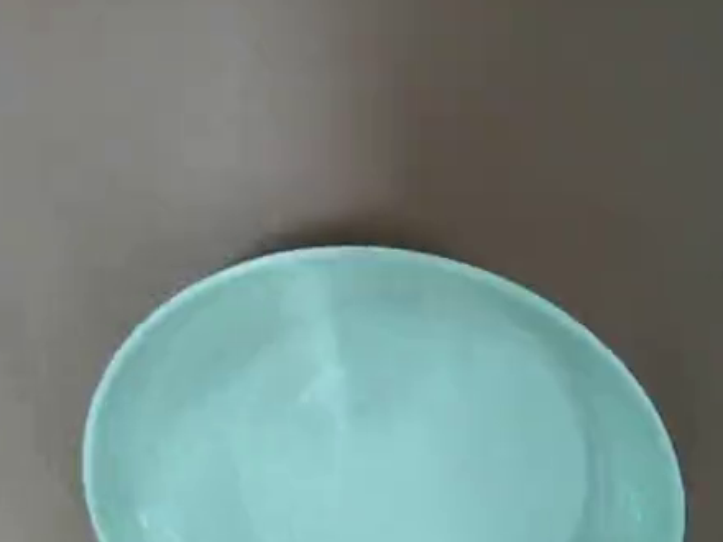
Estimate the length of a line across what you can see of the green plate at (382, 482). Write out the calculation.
Actual span ~ 18.5 cm
Edge pixels: (84, 489), (682, 489)
Span in the image = 682 - 84 = 598 px
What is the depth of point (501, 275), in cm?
19.5
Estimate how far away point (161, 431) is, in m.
0.21
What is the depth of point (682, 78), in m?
0.17
